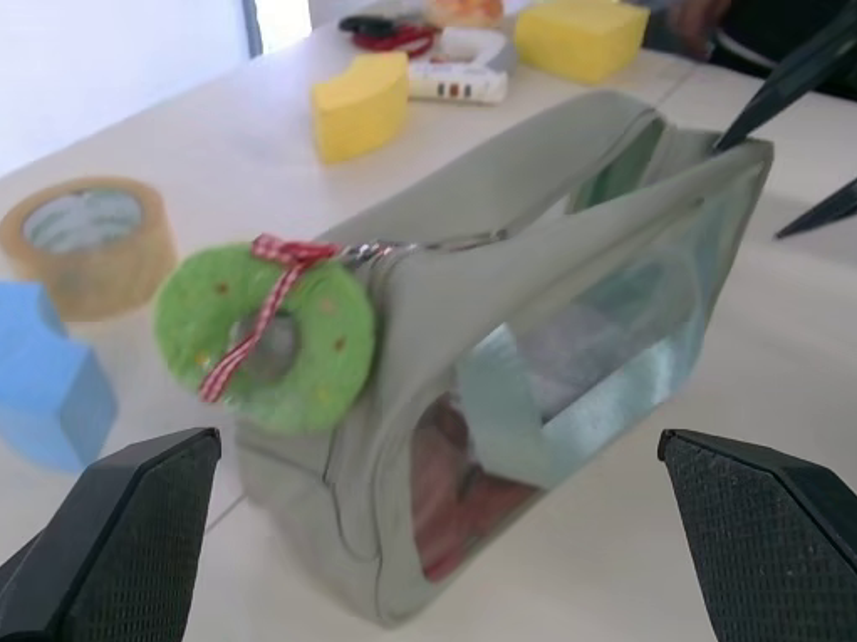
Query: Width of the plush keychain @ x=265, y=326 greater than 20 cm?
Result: no
